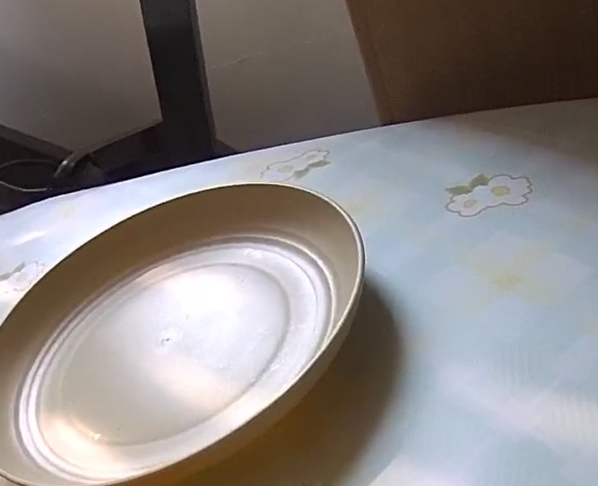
lens-to-pixel (x=464, y=232) distance:
31.8 cm
sensor-to-pixel (x=53, y=326) distance:
34.8 cm
shallower of pixel (x=90, y=429) and pixel (x=471, y=16):
pixel (x=90, y=429)
pixel (x=471, y=16) distance from pixel (x=123, y=428):
33.9 cm
depth to pixel (x=572, y=16):
41.3 cm
viewer distance to pixel (x=320, y=442):
23.9 cm
